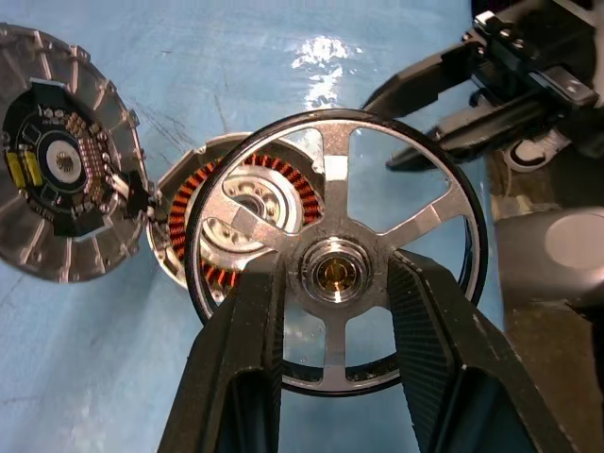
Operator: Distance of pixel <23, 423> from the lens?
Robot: 170 mm
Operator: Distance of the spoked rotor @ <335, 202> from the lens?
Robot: 100 mm
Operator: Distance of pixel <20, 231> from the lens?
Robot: 116 mm
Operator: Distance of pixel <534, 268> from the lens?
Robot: 379 mm
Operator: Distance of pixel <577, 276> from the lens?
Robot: 355 mm
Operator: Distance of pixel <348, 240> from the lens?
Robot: 98 mm
